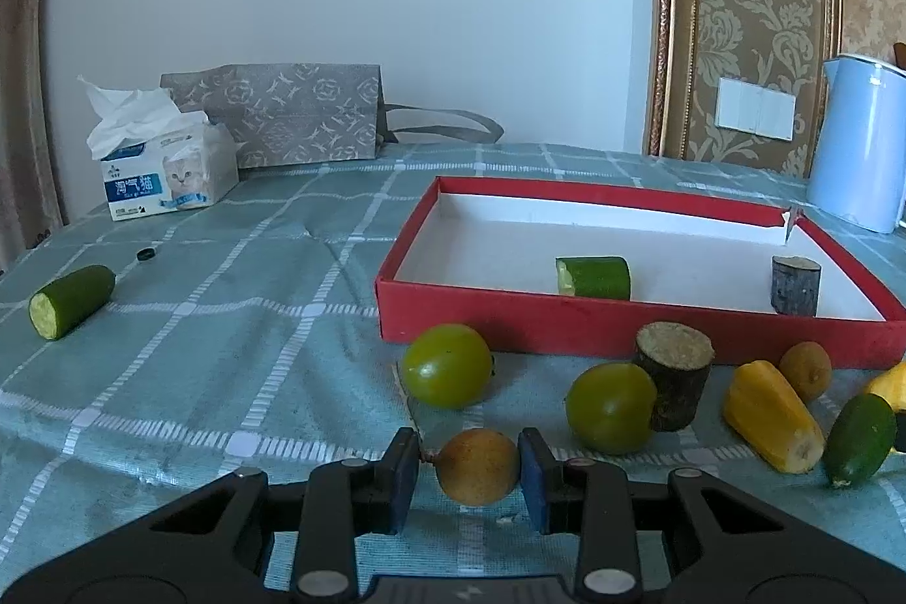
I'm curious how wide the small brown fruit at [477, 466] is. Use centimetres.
2.5 cm

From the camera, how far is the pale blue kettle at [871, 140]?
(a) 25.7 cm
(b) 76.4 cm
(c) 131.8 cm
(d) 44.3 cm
d

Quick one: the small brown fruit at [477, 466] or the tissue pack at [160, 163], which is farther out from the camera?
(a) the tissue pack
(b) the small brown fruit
a

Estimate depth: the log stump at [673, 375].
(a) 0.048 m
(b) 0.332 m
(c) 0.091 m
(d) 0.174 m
d

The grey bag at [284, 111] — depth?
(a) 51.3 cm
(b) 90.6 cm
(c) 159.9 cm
a

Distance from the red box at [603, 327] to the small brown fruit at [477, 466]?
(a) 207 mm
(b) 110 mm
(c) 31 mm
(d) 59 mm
b

